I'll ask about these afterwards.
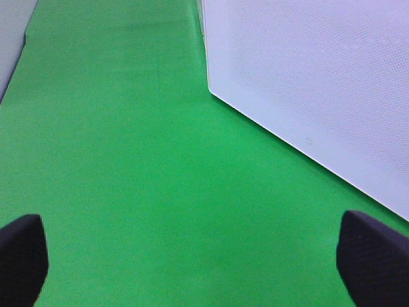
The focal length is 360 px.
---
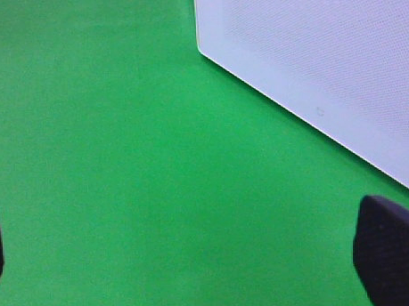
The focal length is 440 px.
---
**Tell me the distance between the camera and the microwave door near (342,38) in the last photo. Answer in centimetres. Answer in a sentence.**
That's 36.7 centimetres.

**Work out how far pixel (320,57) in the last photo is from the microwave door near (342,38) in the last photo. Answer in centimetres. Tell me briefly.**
Around 3.4 centimetres.

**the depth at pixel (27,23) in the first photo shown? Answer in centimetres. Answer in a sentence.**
I'd say 76.6 centimetres.

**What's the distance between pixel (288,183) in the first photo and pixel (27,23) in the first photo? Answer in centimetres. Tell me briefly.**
66.0 centimetres or so.

